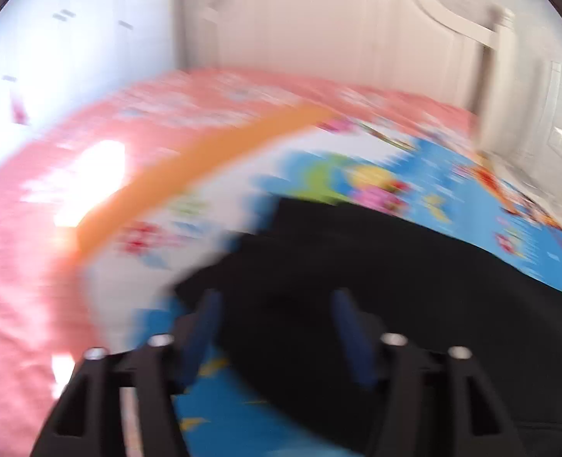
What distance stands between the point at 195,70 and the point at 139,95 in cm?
46.2

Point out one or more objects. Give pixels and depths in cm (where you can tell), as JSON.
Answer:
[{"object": "blue cartoon bedsheet", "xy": [529, 228]}, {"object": "white headboard", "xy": [356, 38], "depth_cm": 63.8}, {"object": "pink quilt", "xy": [28, 289]}, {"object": "orange band", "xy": [201, 154]}]

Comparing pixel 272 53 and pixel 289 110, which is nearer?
pixel 289 110

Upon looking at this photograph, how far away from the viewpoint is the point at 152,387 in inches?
1.92

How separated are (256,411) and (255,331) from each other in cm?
5.5

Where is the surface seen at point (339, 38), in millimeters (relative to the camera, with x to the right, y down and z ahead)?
(224, -727, 672)

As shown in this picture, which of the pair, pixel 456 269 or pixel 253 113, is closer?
pixel 456 269

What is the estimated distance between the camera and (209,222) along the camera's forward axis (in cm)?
22.7

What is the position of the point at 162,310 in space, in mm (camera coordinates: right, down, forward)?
(-93, 64, 163)

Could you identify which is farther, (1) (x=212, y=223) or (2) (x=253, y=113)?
(2) (x=253, y=113)

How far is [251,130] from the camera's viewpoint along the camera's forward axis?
0.398 meters

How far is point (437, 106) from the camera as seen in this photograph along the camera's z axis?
0.524 meters

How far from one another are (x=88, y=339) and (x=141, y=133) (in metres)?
0.460

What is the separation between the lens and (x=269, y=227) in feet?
0.660

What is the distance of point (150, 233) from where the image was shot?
0.212 metres

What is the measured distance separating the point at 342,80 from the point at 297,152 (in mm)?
692

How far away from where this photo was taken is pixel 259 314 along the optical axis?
5.37 inches

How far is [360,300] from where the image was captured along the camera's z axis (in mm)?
150
